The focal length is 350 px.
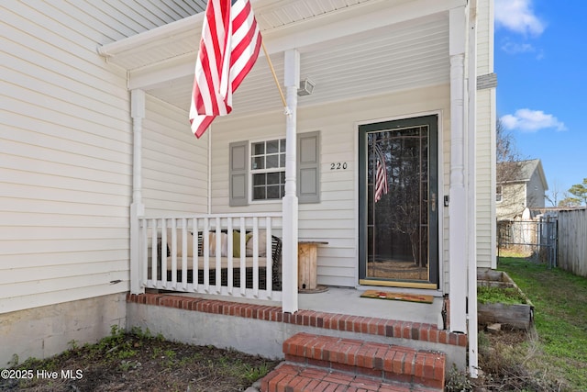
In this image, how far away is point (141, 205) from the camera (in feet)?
13.0

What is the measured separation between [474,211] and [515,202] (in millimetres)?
14497

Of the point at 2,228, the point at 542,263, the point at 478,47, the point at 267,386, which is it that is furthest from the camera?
the point at 542,263

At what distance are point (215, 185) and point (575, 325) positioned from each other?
488 cm

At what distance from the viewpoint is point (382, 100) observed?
14.6 feet

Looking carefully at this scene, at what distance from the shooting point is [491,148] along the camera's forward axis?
511cm

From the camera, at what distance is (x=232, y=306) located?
3312 mm

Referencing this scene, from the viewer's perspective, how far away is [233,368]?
2.89 m

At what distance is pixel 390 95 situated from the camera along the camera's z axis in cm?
439

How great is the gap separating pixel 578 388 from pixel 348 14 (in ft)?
10.7

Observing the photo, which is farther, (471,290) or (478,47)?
(478,47)

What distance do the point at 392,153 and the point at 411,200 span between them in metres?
0.64

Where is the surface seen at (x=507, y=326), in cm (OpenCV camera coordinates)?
(229, 139, 374)

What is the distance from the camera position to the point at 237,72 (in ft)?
8.25

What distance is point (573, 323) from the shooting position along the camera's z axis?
12.8 feet

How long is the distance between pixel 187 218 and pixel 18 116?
1682 mm

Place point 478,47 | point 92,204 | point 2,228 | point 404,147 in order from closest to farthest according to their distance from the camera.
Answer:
point 2,228 < point 92,204 < point 404,147 < point 478,47

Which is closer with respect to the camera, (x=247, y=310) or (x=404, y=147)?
(x=247, y=310)

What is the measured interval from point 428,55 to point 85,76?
3448 millimetres

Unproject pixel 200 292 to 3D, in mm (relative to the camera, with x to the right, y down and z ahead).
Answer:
(-944, 977, 3551)

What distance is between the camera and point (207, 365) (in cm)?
300

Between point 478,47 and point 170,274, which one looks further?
point 478,47

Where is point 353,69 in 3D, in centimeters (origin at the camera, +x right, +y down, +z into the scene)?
(65, -137, 380)
